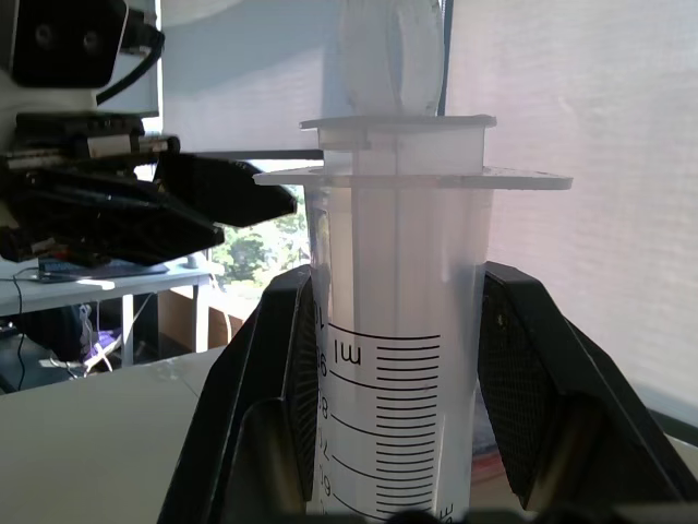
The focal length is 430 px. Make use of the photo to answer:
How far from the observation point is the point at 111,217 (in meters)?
0.139

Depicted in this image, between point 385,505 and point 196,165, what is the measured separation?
155 millimetres

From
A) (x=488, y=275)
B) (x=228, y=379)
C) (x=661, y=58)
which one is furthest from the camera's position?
(x=661, y=58)

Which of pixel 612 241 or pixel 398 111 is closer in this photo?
pixel 398 111

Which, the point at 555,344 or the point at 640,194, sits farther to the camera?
the point at 640,194

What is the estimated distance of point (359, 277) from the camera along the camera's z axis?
0.080 meters

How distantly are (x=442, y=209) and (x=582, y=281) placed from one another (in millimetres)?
777

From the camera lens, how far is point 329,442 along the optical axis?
9.2 cm

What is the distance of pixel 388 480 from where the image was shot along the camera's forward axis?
8.8 centimetres

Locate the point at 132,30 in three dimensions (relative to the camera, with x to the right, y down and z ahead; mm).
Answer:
(-89, -97, 180)

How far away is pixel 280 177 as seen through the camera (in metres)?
0.084

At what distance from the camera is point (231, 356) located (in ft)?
0.227

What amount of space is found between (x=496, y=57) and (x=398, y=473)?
0.858 metres

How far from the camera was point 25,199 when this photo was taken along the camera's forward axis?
0.476 feet

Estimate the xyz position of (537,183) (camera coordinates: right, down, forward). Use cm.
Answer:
(3.4, -1.3, 7.6)

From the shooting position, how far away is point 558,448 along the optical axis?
0.205 ft

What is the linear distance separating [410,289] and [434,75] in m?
0.040

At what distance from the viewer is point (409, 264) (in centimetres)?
7.8

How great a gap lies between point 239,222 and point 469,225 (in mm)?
136

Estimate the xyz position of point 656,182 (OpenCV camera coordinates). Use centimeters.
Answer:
(47.1, -11.7, 64.7)

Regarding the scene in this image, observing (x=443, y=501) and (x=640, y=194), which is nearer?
(x=443, y=501)

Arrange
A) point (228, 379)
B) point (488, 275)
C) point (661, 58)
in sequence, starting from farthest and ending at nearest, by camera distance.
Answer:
point (661, 58), point (488, 275), point (228, 379)

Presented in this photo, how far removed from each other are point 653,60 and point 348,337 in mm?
772
